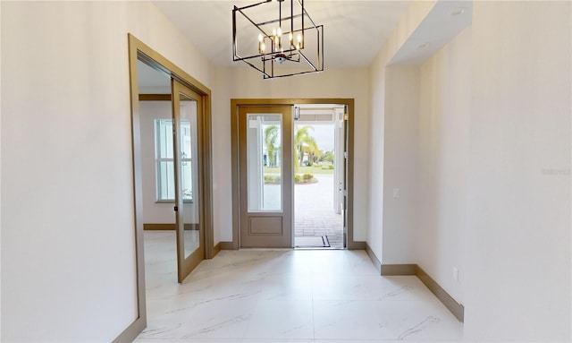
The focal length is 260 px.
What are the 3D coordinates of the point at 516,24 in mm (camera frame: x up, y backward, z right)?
(632, -1142, 992)

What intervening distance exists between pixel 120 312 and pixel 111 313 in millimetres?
108

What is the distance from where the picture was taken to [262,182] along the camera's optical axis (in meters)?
4.39

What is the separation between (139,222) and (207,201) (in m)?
1.62

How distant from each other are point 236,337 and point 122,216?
4.39 ft

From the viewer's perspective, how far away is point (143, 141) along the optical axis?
17.6 ft

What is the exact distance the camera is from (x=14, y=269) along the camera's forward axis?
1255 mm

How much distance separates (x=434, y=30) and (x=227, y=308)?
10.5ft

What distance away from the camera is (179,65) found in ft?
9.55

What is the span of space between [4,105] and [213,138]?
112 inches

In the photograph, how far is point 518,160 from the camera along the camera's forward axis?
1131 millimetres

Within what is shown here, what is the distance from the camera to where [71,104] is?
1.56 m

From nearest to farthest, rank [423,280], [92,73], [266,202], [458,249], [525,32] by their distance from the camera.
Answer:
[525,32] < [92,73] < [458,249] < [423,280] < [266,202]

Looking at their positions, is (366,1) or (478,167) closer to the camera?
(478,167)

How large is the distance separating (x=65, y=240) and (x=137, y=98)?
3.84ft

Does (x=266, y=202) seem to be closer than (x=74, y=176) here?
No

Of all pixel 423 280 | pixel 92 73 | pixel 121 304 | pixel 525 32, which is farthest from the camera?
pixel 423 280

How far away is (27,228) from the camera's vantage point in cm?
131

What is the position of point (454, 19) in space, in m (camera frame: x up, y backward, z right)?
(1.22, -2.13, 1.35)

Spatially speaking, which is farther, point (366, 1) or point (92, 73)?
point (366, 1)

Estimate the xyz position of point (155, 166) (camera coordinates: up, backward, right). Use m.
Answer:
(0.11, -5.43, -2.69)

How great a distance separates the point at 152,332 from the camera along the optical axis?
2.26m

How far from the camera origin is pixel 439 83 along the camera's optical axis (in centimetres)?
279
